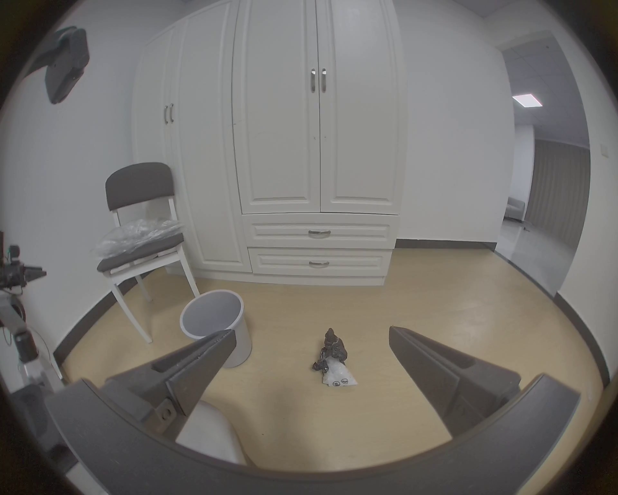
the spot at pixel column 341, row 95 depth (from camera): 547 millimeters.
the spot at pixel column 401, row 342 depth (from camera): 76 millimeters.
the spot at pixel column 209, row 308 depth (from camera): 582 millimeters.
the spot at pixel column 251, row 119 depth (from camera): 611 millimeters.
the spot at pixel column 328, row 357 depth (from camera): 491 millimeters.
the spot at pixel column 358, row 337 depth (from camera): 654 millimeters.
